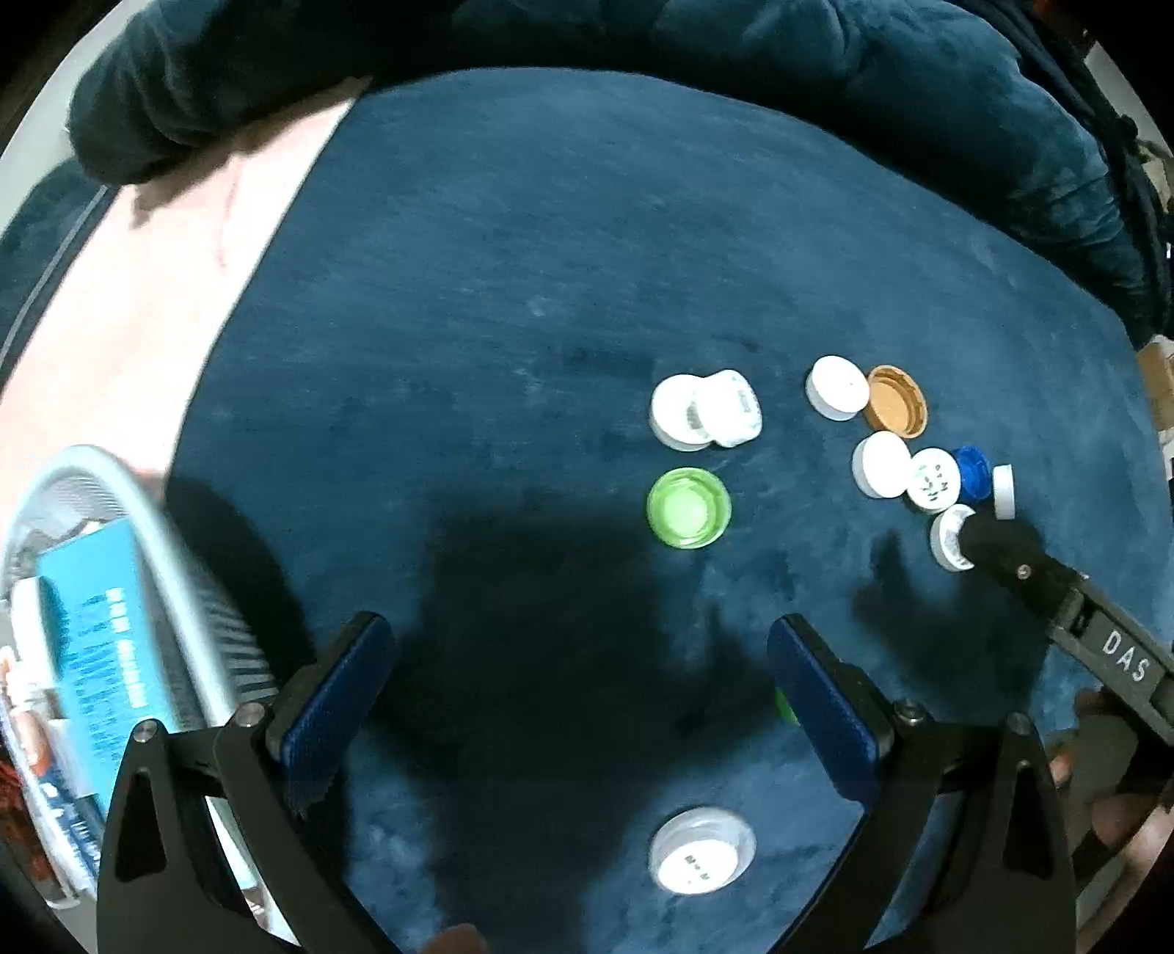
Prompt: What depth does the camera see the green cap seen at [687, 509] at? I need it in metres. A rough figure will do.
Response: 0.16 m

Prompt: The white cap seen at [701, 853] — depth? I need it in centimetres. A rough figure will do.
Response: 12 cm

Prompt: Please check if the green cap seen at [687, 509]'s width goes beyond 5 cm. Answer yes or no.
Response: no

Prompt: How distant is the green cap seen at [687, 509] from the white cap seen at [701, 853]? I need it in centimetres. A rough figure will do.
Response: 13 cm

